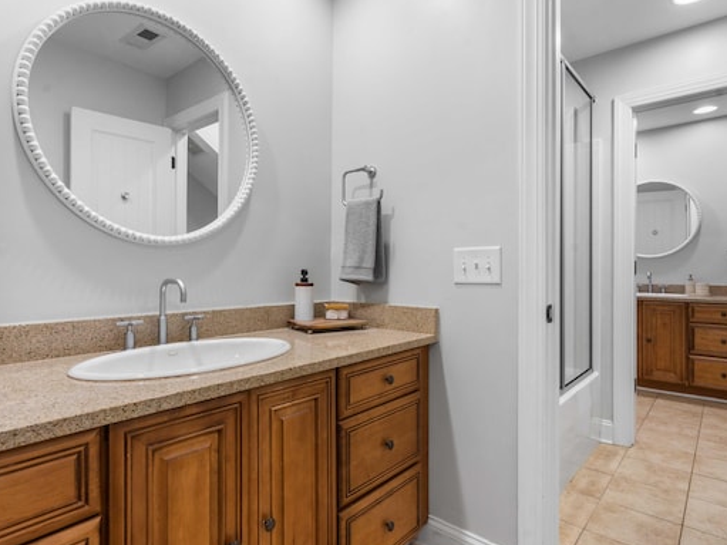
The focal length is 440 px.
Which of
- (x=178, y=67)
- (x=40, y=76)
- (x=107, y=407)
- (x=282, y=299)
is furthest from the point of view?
(x=282, y=299)

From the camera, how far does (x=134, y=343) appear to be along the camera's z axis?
133 centimetres

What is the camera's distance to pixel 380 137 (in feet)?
6.13

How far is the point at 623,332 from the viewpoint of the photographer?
268 centimetres

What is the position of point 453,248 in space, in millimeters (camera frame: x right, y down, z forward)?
(332, -90, 1644)

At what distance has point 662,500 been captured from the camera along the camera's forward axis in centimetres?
206

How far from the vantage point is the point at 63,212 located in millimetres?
1230

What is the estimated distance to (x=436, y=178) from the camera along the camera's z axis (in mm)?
1696

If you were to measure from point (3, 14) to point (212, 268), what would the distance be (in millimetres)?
906

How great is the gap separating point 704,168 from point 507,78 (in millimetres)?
3624

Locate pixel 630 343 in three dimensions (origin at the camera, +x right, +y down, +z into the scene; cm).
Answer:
(160, 43, 269)

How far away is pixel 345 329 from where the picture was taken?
176 cm

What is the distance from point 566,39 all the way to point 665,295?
2.39 metres

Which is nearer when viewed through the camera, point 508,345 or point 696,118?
point 508,345

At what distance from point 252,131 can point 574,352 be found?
2078 mm

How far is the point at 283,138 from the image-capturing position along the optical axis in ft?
6.05

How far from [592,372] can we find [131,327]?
256cm

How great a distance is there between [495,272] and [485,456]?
25.6 inches

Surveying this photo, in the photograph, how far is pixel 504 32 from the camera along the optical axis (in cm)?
154

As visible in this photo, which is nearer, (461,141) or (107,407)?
(107,407)

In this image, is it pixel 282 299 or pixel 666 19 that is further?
pixel 666 19

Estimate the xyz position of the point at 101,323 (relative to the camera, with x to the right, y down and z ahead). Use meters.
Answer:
(-0.79, 0.15, 1.29)

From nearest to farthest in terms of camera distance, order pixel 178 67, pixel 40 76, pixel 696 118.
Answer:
1. pixel 40 76
2. pixel 178 67
3. pixel 696 118
